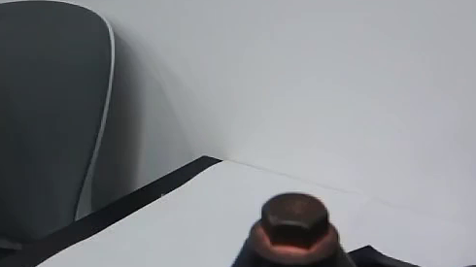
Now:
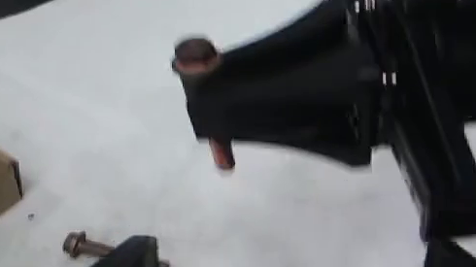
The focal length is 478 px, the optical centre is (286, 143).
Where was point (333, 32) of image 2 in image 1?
moved
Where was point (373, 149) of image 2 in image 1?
moved
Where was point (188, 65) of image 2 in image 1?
moved
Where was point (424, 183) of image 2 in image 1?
moved
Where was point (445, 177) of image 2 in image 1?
moved
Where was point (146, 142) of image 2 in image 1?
out of view
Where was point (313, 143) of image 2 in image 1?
moved
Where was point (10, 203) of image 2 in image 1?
out of view
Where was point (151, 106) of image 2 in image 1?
out of view
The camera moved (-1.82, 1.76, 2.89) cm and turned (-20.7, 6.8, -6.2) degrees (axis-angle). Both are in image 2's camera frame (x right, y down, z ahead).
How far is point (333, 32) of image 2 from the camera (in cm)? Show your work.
In image 1: it moved, so can't triangulate
Depth ~ 19.4 cm
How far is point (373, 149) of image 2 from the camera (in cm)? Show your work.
In image 1: it moved, so can't triangulate
Depth ~ 18.7 cm
